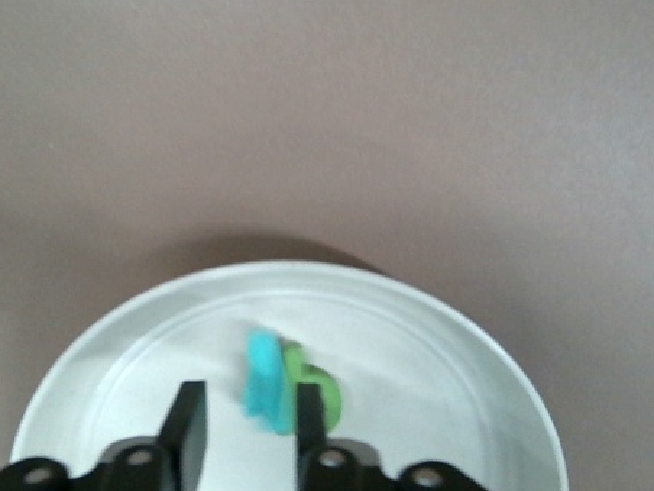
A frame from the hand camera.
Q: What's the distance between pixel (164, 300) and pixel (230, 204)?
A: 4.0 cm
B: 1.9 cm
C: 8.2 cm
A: A: 4.0 cm
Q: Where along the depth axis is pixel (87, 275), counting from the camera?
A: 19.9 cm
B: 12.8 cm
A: A: 19.9 cm
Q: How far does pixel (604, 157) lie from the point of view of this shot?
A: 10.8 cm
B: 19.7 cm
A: B: 19.7 cm
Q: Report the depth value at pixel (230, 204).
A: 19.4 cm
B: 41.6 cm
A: A: 19.4 cm
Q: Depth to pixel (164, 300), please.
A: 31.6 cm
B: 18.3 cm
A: B: 18.3 cm
